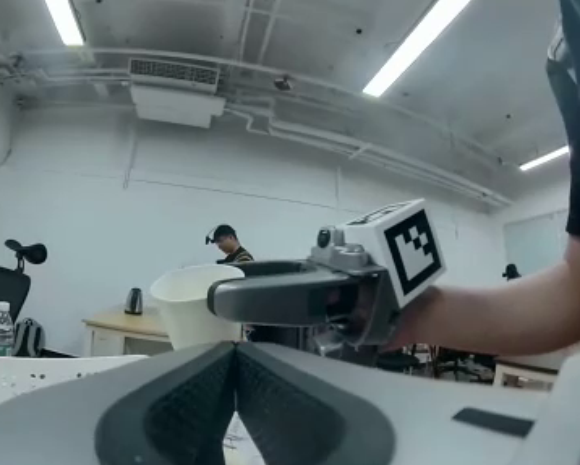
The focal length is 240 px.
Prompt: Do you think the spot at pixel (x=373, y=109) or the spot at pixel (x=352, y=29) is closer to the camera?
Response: spot at pixel (x=352, y=29)

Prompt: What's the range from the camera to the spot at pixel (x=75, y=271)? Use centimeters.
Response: 190

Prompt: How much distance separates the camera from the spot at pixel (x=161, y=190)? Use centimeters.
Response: 240

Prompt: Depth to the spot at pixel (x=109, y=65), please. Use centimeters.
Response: 189

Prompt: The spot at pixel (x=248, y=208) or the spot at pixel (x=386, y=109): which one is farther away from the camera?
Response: spot at pixel (x=386, y=109)

